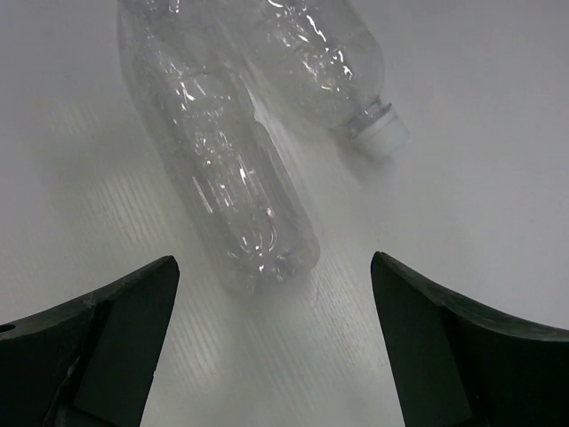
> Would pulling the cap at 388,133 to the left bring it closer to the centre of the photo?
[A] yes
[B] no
[A]
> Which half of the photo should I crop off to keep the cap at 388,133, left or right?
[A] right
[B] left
[B]
